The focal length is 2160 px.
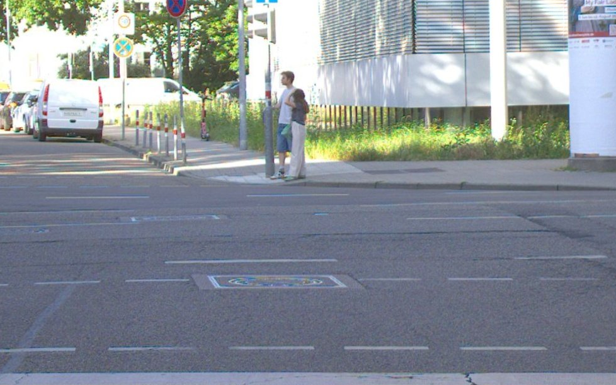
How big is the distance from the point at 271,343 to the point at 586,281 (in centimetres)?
440

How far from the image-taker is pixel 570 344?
522 inches

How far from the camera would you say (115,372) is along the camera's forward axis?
11776 millimetres

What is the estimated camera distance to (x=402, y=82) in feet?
166

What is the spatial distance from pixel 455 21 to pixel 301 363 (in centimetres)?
3516

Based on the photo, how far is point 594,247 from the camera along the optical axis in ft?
64.9

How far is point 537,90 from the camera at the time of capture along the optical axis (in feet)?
155

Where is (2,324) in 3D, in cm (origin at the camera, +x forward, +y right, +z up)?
(1418, -200, -86)

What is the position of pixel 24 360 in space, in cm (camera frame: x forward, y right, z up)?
(1239, -162, -95)

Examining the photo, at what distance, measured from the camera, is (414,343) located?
1315cm

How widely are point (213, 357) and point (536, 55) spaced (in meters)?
35.2

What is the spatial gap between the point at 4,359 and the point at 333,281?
4.80 meters

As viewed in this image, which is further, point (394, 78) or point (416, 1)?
point (394, 78)

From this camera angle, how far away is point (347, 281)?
1688 cm

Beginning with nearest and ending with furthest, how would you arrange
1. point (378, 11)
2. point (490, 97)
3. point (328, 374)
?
1. point (328, 374)
2. point (490, 97)
3. point (378, 11)

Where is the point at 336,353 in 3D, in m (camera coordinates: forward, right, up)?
(12.64, 0.17, -0.93)

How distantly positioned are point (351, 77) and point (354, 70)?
0.20 meters

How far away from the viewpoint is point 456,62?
46.9 m

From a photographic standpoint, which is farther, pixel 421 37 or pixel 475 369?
pixel 421 37

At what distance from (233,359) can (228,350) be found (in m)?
0.50

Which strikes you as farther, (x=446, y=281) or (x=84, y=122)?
(x=84, y=122)

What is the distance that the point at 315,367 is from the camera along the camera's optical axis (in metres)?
12.0

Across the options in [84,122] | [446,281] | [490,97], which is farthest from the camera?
[84,122]
